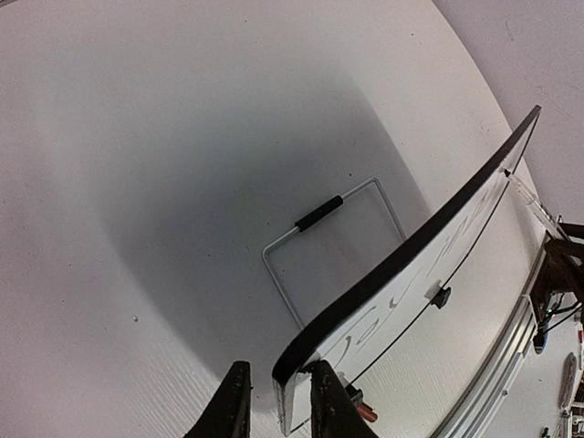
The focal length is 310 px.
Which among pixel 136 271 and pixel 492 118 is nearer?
pixel 136 271

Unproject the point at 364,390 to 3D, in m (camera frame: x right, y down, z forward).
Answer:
(0.082, 0.180, 0.275)

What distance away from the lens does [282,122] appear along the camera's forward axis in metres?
0.299

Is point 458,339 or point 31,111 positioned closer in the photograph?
point 31,111

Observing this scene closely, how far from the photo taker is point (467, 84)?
0.500 m

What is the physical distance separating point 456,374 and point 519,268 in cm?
26.2

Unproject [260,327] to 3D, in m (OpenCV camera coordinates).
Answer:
(-0.020, 0.095, 0.249)

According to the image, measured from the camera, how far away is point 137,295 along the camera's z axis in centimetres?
21.4

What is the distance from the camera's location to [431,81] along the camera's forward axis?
1.436ft

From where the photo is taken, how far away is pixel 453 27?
0.557 meters

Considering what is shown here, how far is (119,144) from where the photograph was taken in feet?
0.756

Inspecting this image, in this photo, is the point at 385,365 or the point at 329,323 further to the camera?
the point at 385,365

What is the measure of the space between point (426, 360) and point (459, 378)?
0.087 metres

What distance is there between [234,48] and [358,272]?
0.871 feet

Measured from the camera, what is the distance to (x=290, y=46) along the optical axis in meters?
0.329

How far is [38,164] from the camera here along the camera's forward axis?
0.198 meters

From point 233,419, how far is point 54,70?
0.312 m

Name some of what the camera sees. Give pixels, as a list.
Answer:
- wire stand (319, 214)
